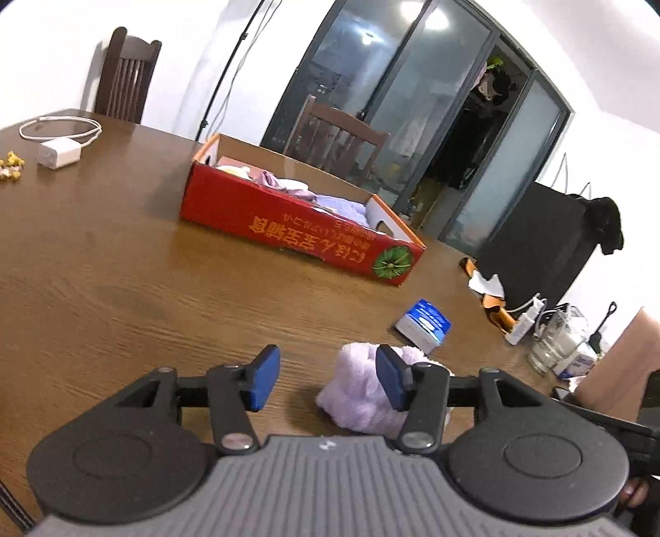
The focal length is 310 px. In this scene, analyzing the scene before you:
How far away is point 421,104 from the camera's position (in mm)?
1941

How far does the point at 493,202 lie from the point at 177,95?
103.36 inches

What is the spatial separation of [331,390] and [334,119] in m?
1.270

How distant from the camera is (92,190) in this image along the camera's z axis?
10.99 inches

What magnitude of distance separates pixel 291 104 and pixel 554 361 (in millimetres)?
2010

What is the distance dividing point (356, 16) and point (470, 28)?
904 millimetres

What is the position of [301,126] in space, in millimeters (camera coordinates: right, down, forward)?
(-115, -645, 1220)

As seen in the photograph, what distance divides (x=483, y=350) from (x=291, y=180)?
0.421 meters

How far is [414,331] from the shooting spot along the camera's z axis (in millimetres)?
329

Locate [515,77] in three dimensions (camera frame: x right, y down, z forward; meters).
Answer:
(1.803, -1.914, 2.094)

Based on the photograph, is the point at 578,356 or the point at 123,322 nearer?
the point at 123,322

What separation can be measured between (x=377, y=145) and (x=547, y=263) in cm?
92.4

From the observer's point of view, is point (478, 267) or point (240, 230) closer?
point (240, 230)

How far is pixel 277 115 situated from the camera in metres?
1.846

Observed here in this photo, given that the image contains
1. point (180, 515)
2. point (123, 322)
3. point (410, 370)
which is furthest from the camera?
point (123, 322)

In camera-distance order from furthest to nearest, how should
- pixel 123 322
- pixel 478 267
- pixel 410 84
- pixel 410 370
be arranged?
pixel 410 84 > pixel 478 267 > pixel 123 322 > pixel 410 370

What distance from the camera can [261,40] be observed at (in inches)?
56.12

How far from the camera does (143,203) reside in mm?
312

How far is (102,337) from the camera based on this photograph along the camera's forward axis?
6.37 inches

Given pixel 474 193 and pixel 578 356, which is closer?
pixel 578 356

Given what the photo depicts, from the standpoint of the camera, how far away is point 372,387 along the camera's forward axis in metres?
0.171

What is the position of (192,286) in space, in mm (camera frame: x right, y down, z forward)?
(-116, 9, 247)

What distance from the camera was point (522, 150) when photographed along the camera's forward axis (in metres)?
2.207
